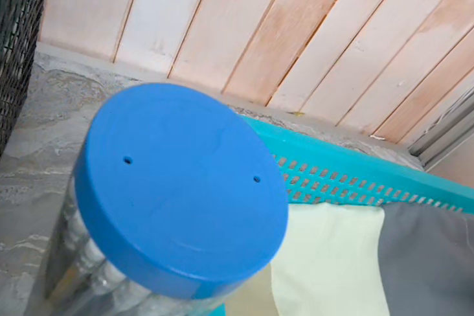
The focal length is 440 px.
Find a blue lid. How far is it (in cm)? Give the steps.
Location: (182, 199)
Endpoints: (112, 98), (242, 281)
Size in pixels = √((242 − 112)² + (281 − 98)²) = 224 px
Physical size ≈ 6.4 cm
Distance from the camera = focal length × physical size ÷ size in pixels = 440 × 6.4 ÷ 224 = 12.6 cm
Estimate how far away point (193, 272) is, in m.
0.12
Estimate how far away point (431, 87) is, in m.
0.57
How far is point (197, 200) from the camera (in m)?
0.13
